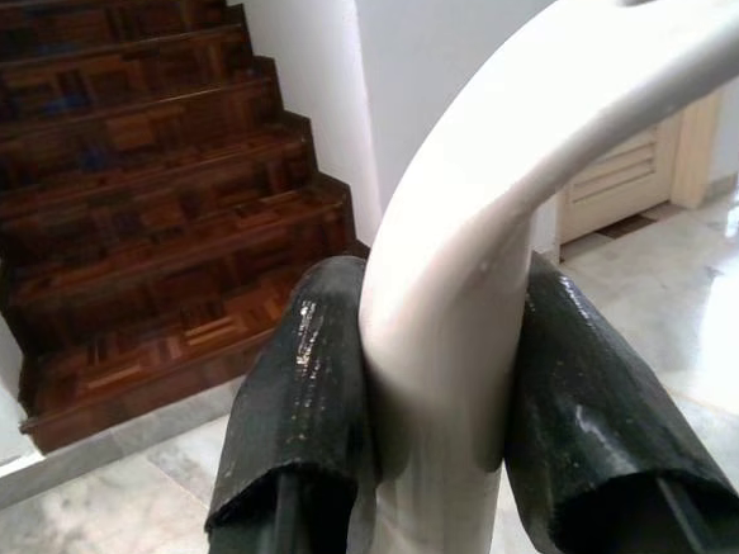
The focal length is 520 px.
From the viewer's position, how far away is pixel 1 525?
1.04 m

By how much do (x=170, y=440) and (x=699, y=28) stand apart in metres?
1.29

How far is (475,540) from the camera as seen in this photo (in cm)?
9.1

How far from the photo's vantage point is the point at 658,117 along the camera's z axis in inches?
3.20

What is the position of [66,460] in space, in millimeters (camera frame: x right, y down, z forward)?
(-654, 397, 1097)

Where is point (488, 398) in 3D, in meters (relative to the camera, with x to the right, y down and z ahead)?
(0.015, 0.015, 0.065)

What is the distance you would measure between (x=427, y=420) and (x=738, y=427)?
119.2cm

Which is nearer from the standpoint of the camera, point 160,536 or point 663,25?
point 663,25

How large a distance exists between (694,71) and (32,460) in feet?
4.30

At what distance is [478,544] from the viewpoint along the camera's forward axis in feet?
0.30

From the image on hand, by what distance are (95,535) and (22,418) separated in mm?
281

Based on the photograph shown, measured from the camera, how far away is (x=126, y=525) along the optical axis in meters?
1.00

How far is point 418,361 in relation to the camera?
6.1 cm

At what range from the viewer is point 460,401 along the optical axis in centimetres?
6.3

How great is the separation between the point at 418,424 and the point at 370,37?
1.13 meters

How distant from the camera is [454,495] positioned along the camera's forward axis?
0.08 m

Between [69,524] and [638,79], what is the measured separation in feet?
4.12

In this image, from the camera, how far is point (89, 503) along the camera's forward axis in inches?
41.61

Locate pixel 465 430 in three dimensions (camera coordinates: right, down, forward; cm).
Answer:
(1.2, 2.0, 6.6)
